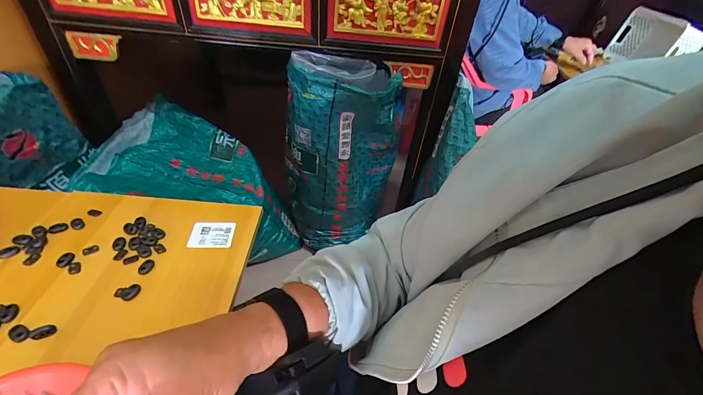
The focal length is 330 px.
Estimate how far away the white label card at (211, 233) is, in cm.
48.4
